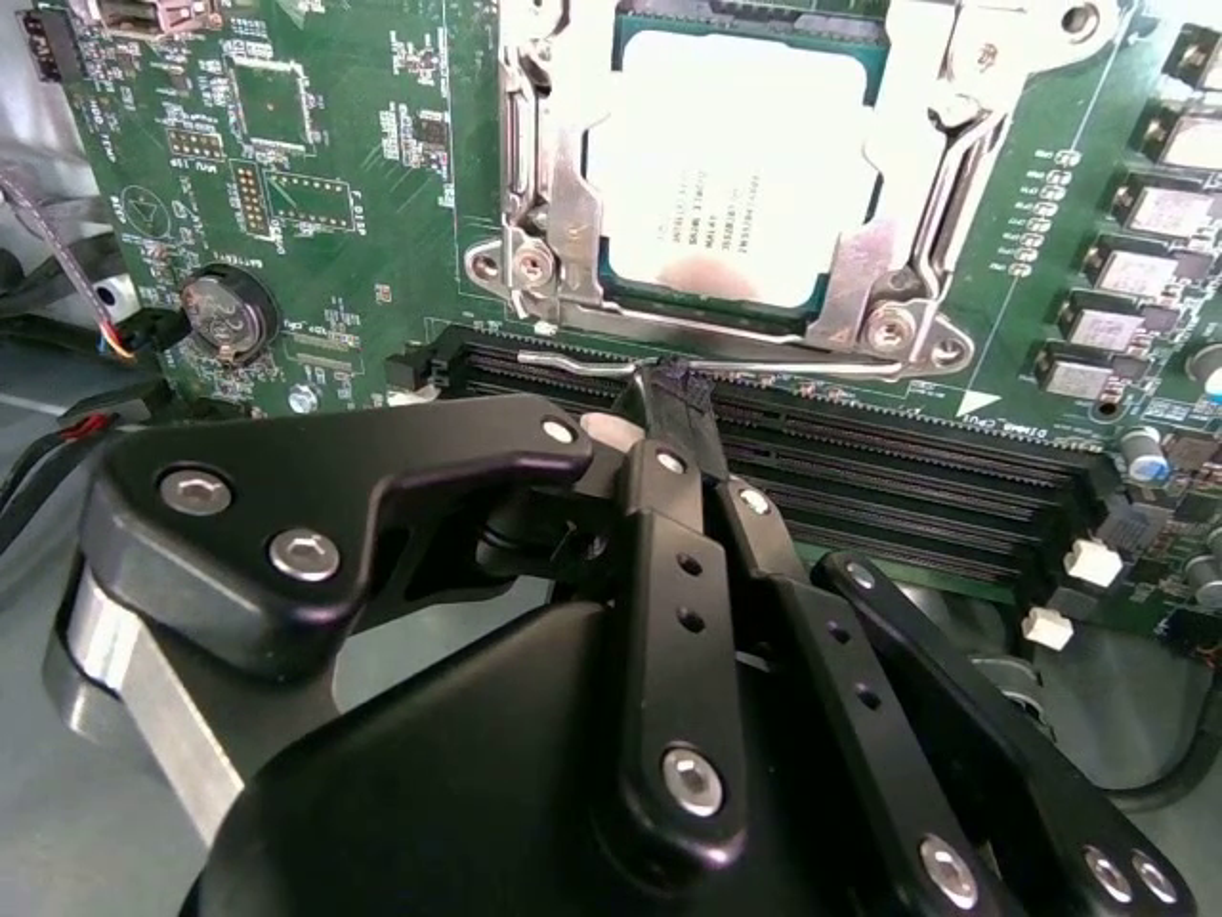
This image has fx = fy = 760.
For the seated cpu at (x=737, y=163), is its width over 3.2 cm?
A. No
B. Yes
B. Yes

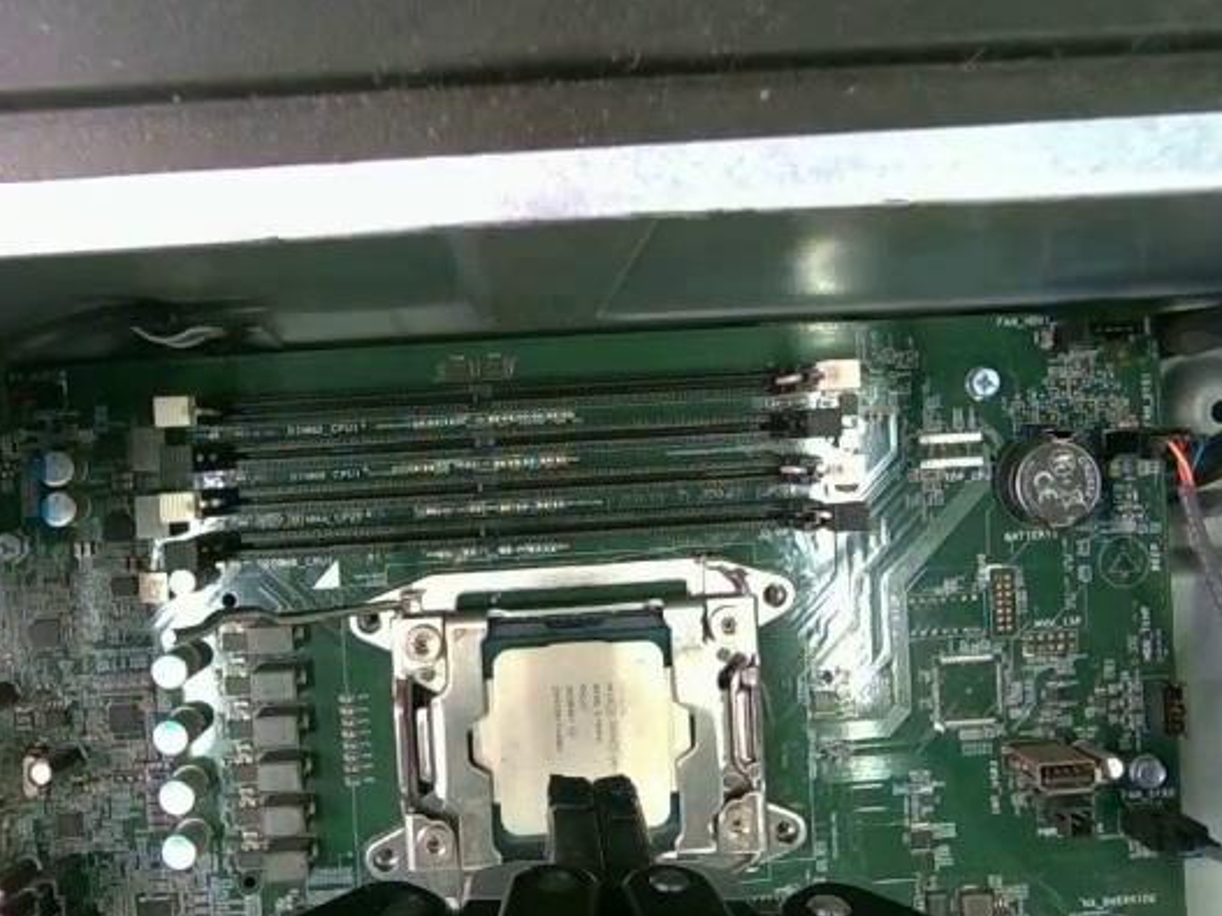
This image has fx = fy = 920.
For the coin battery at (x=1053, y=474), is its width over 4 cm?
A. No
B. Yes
A. No

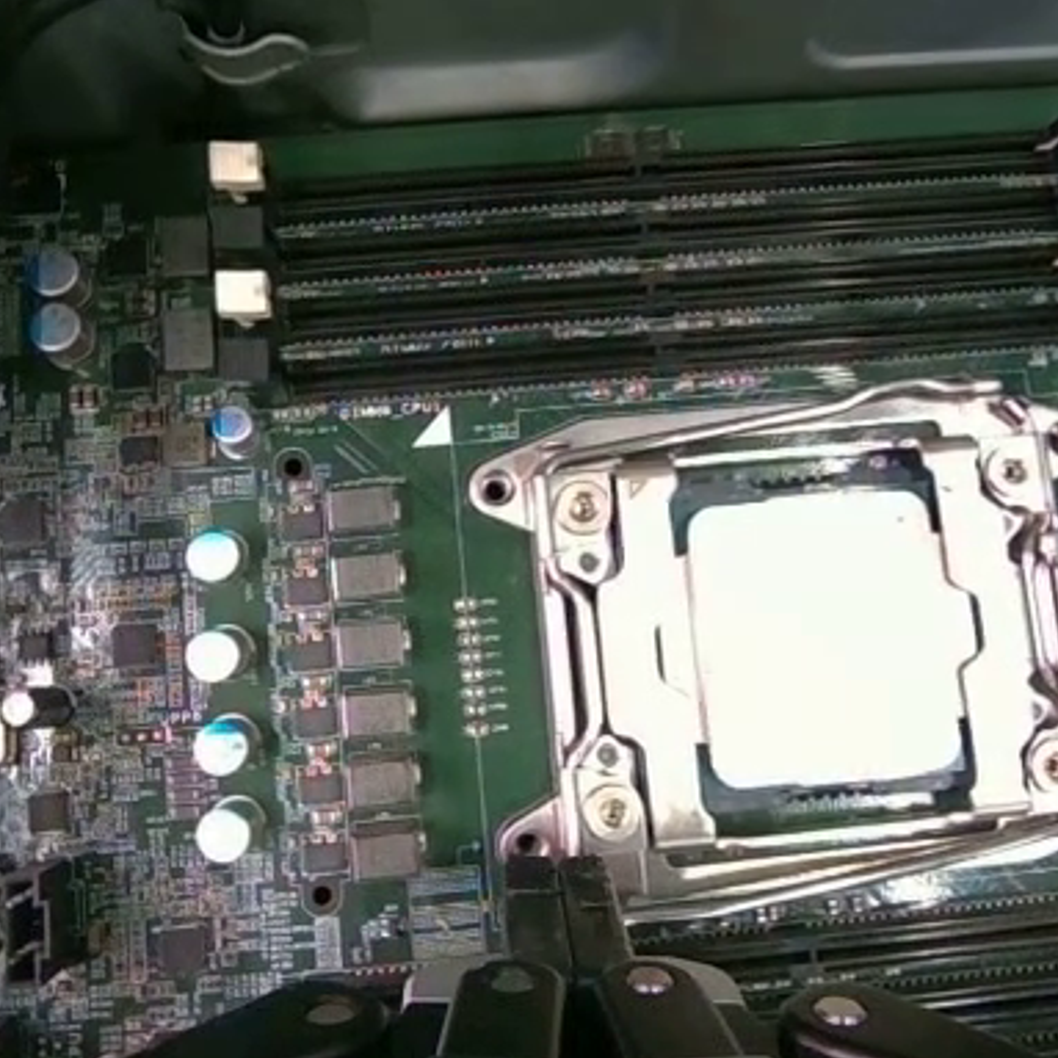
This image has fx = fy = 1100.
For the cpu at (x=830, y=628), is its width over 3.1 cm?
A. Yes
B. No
A. Yes

